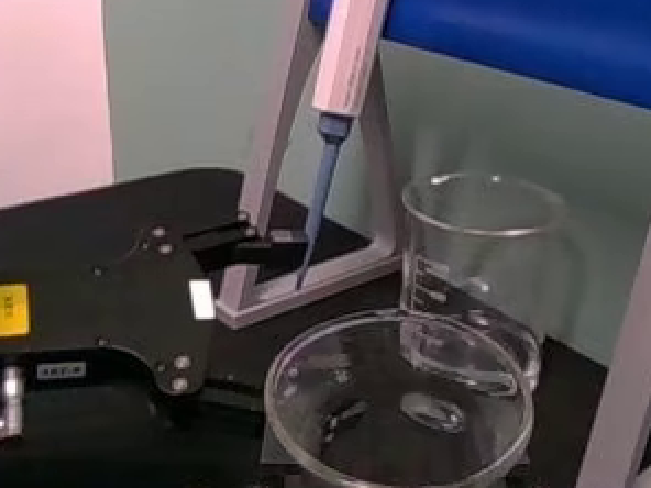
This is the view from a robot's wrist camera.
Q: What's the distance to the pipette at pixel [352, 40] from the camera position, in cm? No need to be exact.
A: Looks like 47 centimetres.
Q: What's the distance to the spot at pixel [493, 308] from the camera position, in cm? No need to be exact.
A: Looks like 48 centimetres.
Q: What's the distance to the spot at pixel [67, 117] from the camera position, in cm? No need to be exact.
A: Looks like 105 centimetres.
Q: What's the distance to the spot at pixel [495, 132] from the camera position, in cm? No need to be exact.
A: Looks like 58 centimetres.
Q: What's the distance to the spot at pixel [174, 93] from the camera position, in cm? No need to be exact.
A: Looks like 94 centimetres.
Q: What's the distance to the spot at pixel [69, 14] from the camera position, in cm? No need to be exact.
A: Looks like 100 centimetres.
